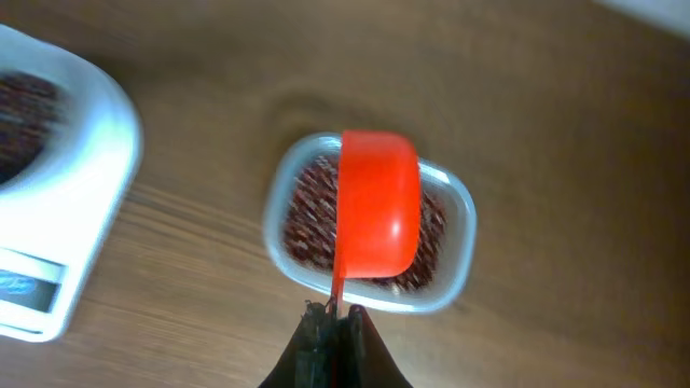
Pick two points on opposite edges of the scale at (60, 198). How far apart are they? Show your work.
Physical span ≈ 21.3 cm
Edges: (70, 53), (70, 315)
Span in the image = 315 − 53 = 262 px
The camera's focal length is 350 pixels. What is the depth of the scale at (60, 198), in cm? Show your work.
Distance from the camera = focal length × physical span / span in the image = 350 × 21.3 / 262 = 28.5 cm
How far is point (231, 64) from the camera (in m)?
0.34
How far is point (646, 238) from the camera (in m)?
0.40
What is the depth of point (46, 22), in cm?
31.8
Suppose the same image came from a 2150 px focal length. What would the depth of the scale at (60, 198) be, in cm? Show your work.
Distance from the camera = focal length × physical span / span in the image = 2150 × 21.3 / 262 = 174.8 cm
